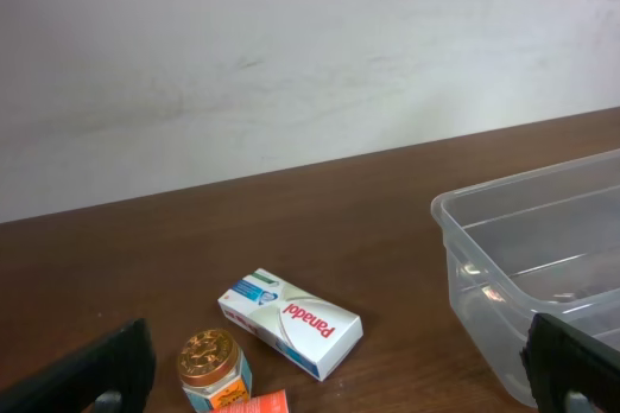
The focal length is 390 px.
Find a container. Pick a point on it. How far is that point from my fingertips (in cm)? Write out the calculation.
Where the fingertips would meet: at (339, 337), depth ≈ 9.5 cm
Container: at (214, 367), depth ≈ 24.0 cm
Forward = object depth − fingertip depth = 24.0 − 9.5 = 14.5 cm
Right of the fingertips ≈ -8.0 cm
Down from the fingertips ≈ 7.1 cm
Distance = √(forward² + right² + down²) = √(14.5² + (-8.0)² + 7.1²) = 18.0 cm
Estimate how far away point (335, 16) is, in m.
0.53
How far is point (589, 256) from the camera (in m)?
0.35
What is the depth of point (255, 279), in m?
0.35
